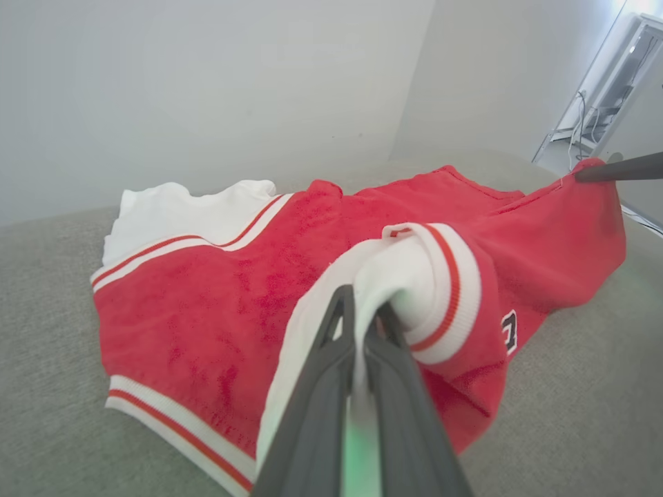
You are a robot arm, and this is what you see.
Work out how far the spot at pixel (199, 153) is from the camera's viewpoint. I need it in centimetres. Approx. 49.0 centimetres
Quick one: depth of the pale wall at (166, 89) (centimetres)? Approx. 42.1 centimetres
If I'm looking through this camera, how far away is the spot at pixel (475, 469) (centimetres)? Approx. 16.2 centimetres
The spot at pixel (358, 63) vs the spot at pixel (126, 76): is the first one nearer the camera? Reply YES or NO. NO
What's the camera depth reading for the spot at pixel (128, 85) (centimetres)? Approx. 39.7 centimetres
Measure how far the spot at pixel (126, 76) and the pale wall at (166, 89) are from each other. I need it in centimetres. Approx. 4.3 centimetres
